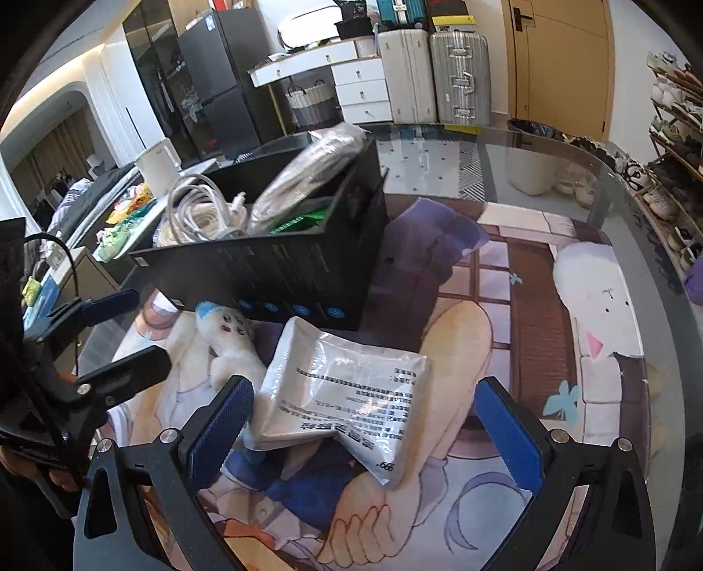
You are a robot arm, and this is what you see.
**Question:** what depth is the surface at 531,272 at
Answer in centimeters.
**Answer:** 16.2 cm.

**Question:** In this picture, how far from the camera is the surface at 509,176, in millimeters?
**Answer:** 263 mm.

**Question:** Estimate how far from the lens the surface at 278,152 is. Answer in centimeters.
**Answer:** 18.5 cm.

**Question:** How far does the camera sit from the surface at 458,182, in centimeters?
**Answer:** 26.3 cm.

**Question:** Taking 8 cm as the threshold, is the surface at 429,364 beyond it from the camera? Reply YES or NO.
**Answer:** YES.

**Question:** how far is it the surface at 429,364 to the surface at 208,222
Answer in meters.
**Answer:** 0.193 m.

